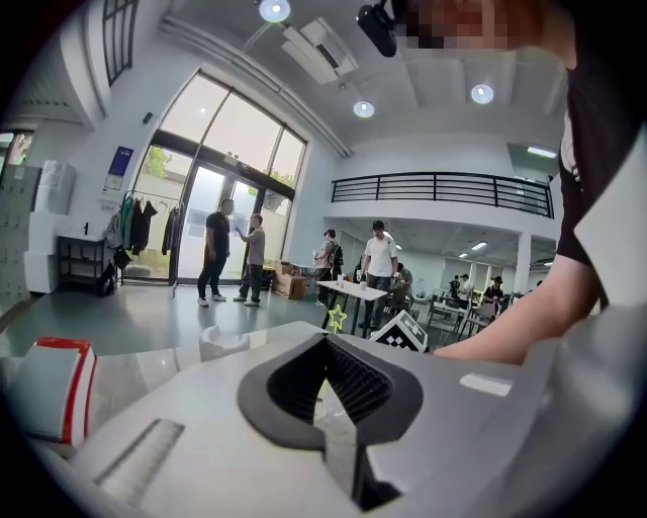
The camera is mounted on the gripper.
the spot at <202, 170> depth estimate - 227 cm
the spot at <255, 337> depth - 52 cm
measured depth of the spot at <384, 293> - 179 cm
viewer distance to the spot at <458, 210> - 261 cm
